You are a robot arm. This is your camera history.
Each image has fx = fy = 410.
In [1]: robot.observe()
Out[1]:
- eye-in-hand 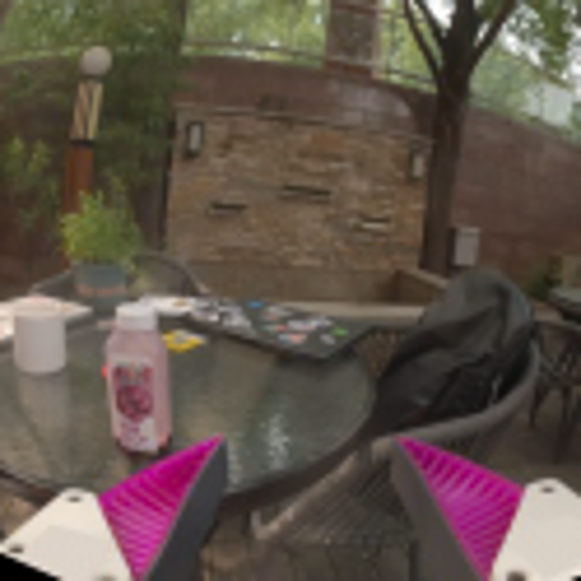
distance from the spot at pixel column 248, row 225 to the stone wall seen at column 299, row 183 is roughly 0.6 metres
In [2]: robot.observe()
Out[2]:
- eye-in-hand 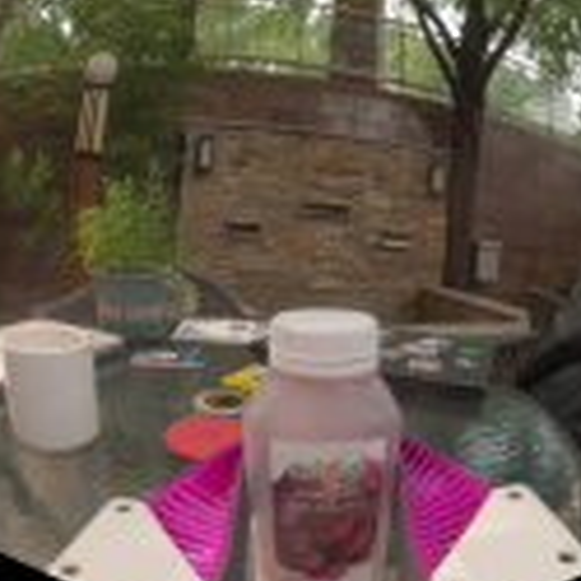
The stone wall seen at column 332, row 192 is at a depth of 3.4 metres.
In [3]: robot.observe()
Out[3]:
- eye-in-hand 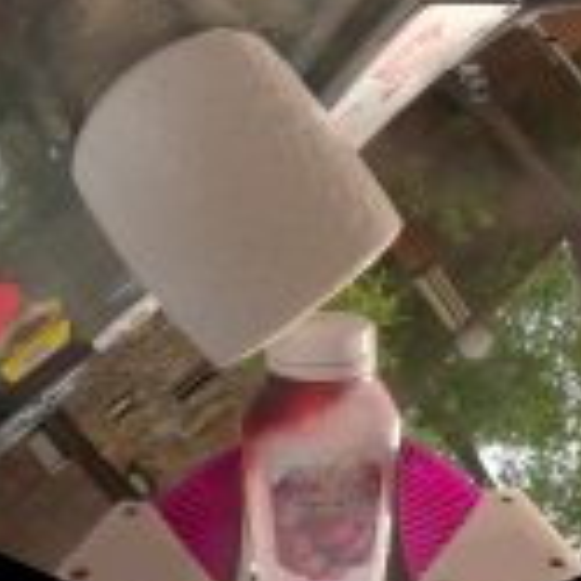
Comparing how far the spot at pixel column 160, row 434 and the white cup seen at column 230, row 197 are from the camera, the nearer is the white cup seen at column 230, row 197.
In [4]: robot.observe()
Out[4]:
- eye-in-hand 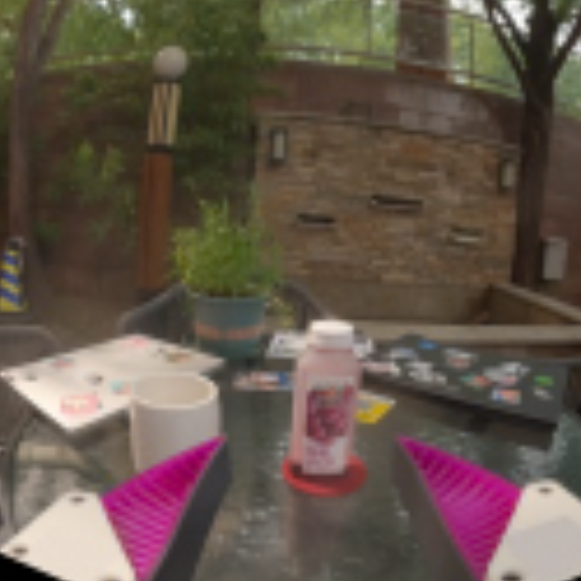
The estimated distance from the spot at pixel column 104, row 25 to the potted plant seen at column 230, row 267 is 3.2 metres.
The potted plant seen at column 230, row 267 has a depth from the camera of 0.7 metres.
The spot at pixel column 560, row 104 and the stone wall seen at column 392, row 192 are 2.3 metres apart.
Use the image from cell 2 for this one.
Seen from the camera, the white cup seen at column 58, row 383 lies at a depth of 0.3 metres.
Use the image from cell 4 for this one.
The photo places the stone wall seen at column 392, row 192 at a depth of 3.3 metres.
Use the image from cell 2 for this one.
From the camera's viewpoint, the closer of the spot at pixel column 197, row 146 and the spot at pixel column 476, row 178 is the spot at pixel column 197, row 146.
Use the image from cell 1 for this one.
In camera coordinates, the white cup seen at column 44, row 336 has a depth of 0.5 metres.
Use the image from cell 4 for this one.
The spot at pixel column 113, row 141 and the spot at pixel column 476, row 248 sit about 3.2 metres from each other.
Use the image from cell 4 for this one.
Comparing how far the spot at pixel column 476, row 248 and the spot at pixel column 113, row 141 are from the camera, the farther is the spot at pixel column 476, row 248.
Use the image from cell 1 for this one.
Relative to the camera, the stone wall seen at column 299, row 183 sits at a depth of 3.5 metres.
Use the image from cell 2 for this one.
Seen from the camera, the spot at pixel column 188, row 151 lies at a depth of 3.1 metres.
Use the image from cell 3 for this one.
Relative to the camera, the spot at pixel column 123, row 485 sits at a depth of 3.2 metres.
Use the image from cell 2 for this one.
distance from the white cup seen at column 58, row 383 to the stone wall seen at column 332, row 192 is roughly 3.3 metres
